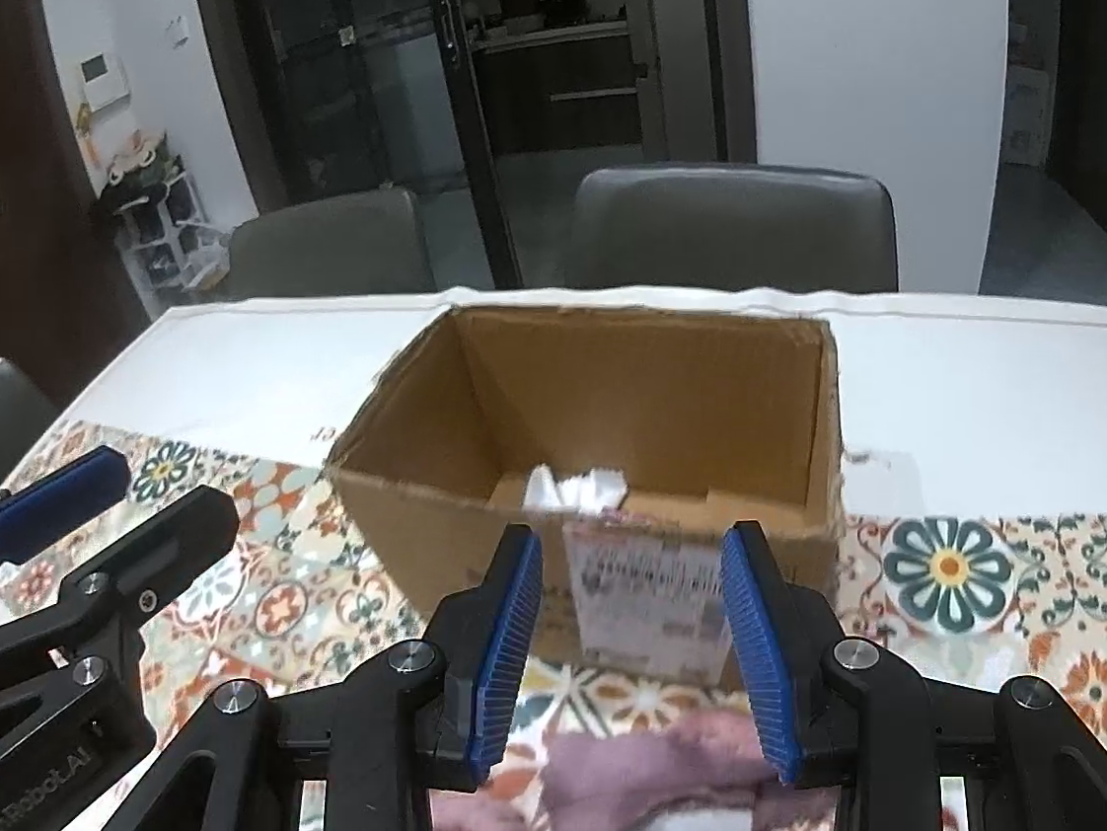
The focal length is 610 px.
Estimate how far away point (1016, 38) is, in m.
2.444
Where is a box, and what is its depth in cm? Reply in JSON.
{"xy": [716, 415], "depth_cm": 35.7}
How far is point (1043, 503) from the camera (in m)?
0.357
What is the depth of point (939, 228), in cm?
130.8
